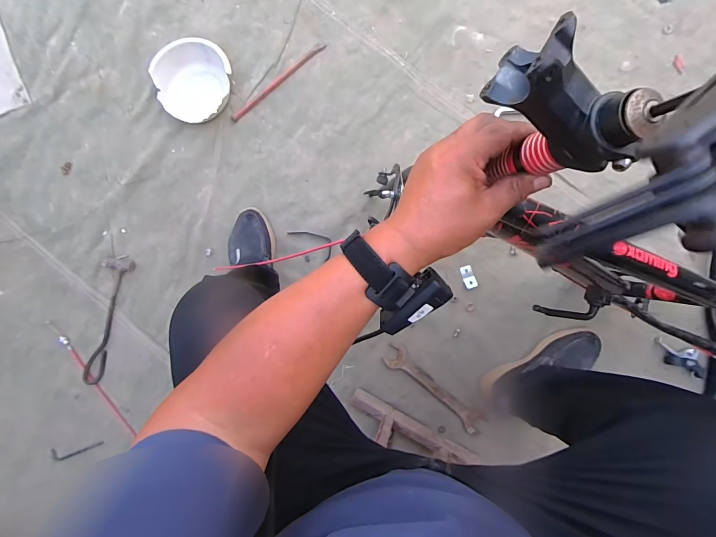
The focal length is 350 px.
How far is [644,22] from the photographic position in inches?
30.72

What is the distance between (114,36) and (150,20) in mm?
94

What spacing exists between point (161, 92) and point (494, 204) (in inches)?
31.24

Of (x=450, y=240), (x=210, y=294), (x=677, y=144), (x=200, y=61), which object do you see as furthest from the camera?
(x=200, y=61)

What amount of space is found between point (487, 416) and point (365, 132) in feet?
2.296

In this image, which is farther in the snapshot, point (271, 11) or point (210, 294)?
point (271, 11)

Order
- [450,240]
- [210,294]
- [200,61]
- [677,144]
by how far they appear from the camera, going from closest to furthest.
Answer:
1. [677,144]
2. [450,240]
3. [210,294]
4. [200,61]

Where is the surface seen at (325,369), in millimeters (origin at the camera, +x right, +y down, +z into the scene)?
(-27, 83, 282)

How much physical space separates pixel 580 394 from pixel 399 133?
2.025ft

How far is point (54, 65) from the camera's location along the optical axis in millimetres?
792

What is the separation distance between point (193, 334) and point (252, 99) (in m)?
0.646

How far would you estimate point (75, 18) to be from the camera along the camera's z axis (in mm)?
778

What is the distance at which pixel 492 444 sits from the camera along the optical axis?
0.742m

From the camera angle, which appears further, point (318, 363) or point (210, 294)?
point (210, 294)

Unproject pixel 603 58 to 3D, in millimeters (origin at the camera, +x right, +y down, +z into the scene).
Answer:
(570, -486, 802)

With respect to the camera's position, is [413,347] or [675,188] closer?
[675,188]

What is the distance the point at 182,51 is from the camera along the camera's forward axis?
0.736m

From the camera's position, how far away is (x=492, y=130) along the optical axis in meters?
0.261

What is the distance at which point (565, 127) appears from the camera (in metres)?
0.213

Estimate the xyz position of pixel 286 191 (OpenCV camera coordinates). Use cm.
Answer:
(-16.7, -17.9, 80.5)

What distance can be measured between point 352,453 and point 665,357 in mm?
768

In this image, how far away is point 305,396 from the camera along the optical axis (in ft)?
0.915

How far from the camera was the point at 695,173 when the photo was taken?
0.379ft
